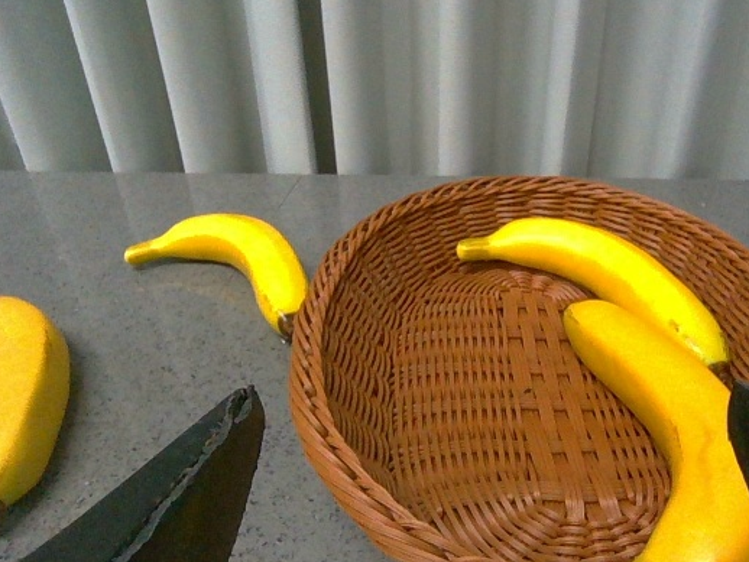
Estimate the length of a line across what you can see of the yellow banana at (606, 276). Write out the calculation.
Physical size ≈ 15.9 cm
Opposite edges: (498, 230), (717, 323)
Apparent size = √((717 − 498)² + (323 − 230)²) = 238 px
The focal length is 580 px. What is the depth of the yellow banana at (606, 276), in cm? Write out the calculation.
Distance = focal length × physical size / apparent size = 580 × 15.9 / 238 = 38.7 cm
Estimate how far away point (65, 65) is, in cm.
62.5
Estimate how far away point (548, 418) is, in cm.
29.9
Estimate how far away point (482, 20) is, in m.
0.578
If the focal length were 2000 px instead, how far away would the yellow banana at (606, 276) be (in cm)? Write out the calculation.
Distance = focal length × physical size / apparent size = 2000 × 15.9 / 238 = 133.6 cm
